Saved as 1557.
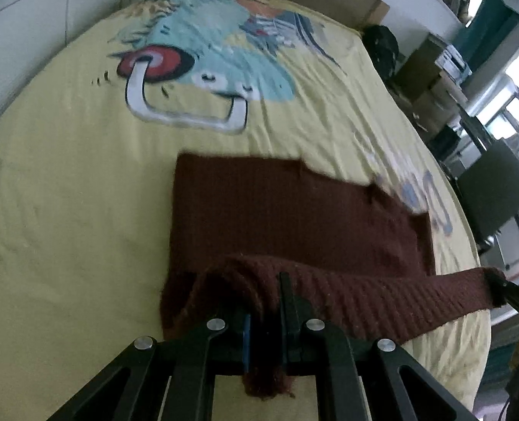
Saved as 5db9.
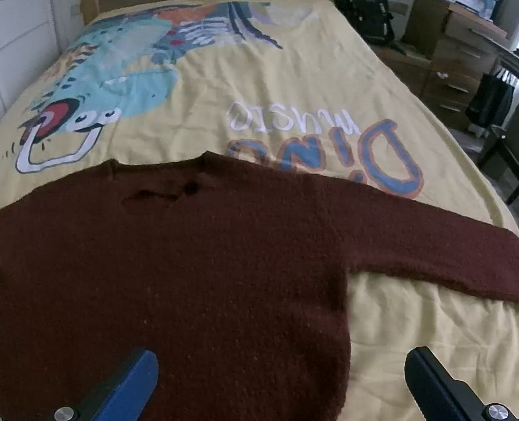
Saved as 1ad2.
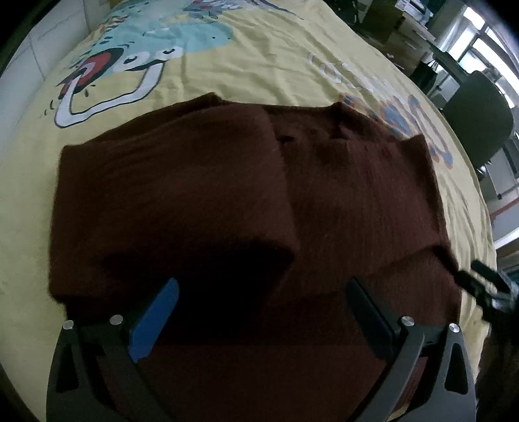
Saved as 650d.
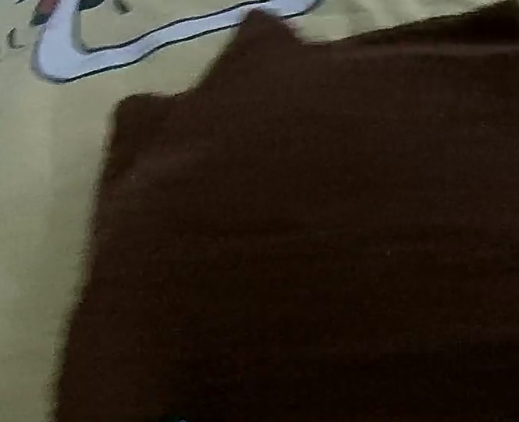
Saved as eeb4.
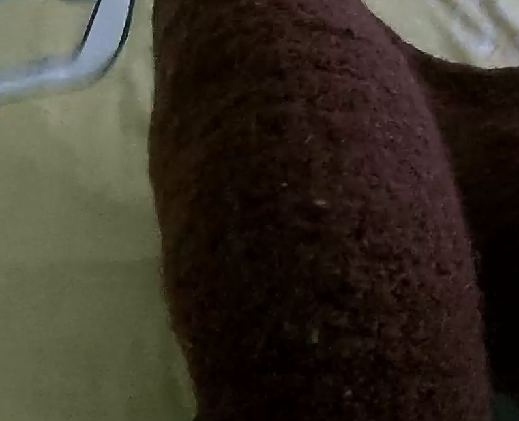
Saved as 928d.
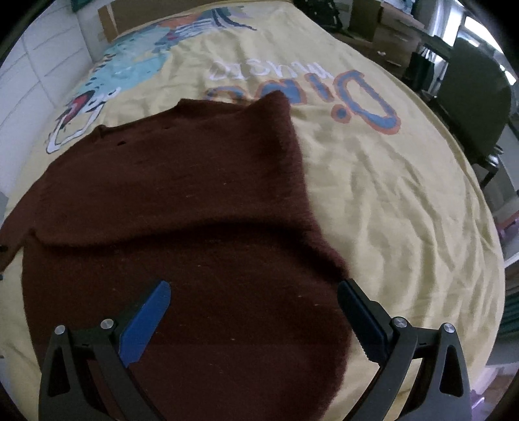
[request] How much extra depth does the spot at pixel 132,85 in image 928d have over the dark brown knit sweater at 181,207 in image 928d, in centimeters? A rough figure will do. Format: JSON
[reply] {"value_cm": 17}
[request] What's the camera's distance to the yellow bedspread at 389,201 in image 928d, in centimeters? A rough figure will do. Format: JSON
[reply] {"value_cm": 20}
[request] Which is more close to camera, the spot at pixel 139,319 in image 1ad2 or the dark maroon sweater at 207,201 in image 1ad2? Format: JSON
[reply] {"value": "spot at pixel 139,319 in image 1ad2"}
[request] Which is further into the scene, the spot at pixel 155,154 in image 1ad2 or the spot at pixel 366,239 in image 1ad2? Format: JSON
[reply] {"value": "spot at pixel 366,239 in image 1ad2"}
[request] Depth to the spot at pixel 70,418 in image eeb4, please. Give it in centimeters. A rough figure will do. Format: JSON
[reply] {"value_cm": 18}
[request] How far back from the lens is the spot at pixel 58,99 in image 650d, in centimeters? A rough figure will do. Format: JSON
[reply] {"value_cm": 30}
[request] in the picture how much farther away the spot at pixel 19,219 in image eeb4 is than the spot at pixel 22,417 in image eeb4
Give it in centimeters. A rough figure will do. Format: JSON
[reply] {"value_cm": 5}
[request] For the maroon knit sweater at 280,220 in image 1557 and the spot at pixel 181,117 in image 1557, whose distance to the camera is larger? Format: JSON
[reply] {"value": "spot at pixel 181,117 in image 1557"}
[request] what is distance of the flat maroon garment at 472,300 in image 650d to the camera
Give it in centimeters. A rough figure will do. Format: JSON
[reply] {"value_cm": 10}
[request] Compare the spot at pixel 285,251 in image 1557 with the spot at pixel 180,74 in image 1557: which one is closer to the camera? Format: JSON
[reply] {"value": "spot at pixel 285,251 in image 1557"}
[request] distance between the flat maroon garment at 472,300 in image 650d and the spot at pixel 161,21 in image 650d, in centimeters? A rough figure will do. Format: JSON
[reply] {"value_cm": 29}
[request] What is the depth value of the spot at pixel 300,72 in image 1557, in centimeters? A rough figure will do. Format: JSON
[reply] {"value_cm": 67}
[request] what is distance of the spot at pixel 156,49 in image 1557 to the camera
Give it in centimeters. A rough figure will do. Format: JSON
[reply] {"value_cm": 47}
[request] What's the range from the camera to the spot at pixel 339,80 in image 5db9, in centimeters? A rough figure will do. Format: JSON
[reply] {"value_cm": 79}
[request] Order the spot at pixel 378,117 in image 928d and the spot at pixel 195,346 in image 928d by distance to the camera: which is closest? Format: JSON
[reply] {"value": "spot at pixel 195,346 in image 928d"}
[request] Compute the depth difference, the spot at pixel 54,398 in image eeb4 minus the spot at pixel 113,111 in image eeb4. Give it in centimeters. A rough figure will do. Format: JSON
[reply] {"value_cm": -8}
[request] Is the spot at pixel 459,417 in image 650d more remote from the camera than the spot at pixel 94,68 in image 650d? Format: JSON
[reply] {"value": false}
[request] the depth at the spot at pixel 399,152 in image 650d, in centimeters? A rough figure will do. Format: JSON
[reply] {"value_cm": 13}
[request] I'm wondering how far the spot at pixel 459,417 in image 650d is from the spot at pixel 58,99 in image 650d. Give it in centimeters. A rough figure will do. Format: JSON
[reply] {"value_cm": 30}
